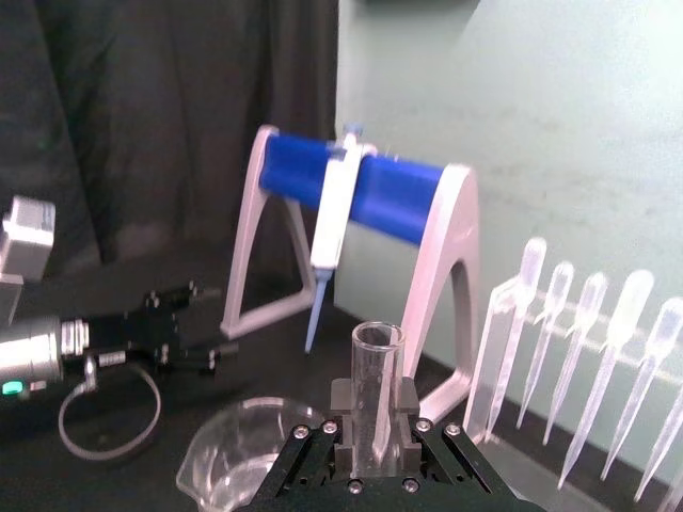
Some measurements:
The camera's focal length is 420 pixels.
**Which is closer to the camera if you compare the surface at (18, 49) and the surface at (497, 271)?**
The surface at (18, 49)

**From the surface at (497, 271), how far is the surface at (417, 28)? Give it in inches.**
18.5 inches

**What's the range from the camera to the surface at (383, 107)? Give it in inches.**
33.6 inches

